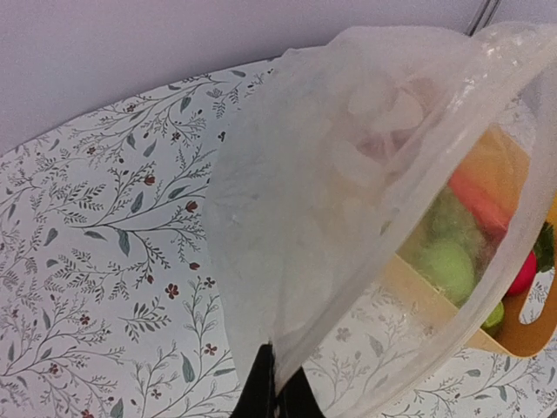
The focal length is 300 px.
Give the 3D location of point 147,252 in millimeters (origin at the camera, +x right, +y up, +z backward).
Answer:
(-155, -57, -334)

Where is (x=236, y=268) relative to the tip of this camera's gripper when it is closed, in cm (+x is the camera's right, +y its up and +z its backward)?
(-4.5, -1.9, -23.1)

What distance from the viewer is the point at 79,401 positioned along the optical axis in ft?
0.84

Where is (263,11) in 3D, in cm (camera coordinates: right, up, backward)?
(-1.9, 29.7, -39.0)

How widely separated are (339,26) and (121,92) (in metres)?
0.40

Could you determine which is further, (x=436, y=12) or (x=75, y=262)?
(x=436, y=12)

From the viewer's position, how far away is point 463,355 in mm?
280

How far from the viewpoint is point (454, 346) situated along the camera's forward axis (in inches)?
9.91

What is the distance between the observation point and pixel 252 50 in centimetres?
45.1

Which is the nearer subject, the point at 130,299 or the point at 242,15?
the point at 130,299

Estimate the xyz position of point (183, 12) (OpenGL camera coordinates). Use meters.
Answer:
(-0.132, 0.273, -0.347)

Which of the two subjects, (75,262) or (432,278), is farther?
(75,262)

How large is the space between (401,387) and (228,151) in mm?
350

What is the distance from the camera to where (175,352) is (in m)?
0.29

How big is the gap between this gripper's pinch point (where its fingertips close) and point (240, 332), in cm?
21.9

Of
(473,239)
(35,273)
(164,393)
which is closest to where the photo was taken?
(164,393)

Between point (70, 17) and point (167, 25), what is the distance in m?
0.14

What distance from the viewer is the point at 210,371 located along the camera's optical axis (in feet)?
0.93

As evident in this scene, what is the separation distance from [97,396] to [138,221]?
231 millimetres

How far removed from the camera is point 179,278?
1.057ft

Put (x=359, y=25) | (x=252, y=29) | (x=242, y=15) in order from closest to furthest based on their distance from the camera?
(x=242, y=15) → (x=252, y=29) → (x=359, y=25)

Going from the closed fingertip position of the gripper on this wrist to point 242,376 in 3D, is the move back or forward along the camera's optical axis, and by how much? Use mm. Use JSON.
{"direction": "forward", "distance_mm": 186}

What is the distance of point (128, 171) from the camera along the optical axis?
1.236 ft

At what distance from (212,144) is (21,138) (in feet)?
1.26

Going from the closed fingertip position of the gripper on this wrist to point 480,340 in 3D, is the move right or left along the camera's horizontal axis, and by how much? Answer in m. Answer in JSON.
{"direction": "right", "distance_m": 0.183}

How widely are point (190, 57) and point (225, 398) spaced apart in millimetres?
478

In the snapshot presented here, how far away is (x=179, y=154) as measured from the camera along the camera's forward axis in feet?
1.26
